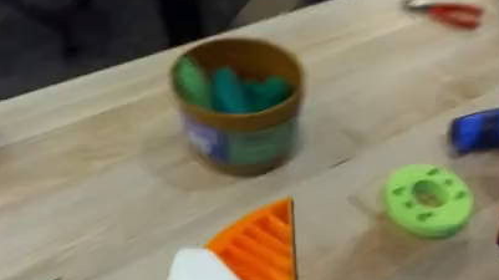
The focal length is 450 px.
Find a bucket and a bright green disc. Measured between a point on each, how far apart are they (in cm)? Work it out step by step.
Bucket: at (242, 141), depth ≈ 45.4 cm
Bright green disc: at (427, 194), depth ≈ 49.2 cm
Gap across the image ≈ 20.4 cm
Depth gap = 49.2 − 45.4 = 3.8 cm
Distance = √(gap across the image² + depth gap²) = √(20.4² + 3.8²) = 20.8 cm
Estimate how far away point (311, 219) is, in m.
0.473
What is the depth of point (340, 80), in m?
0.628
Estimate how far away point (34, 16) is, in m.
2.247
